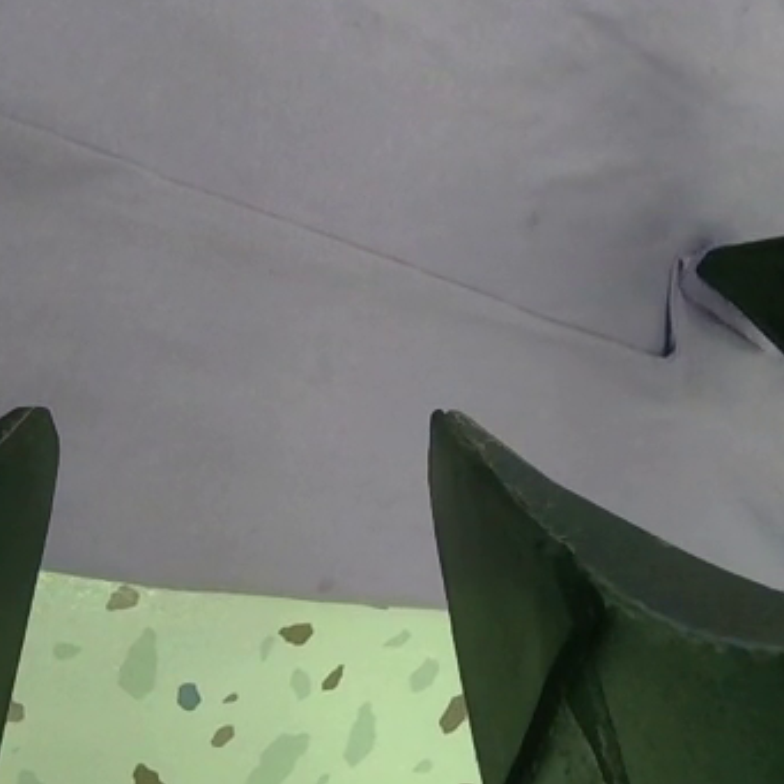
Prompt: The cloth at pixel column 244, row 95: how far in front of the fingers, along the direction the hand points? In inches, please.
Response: 5.9

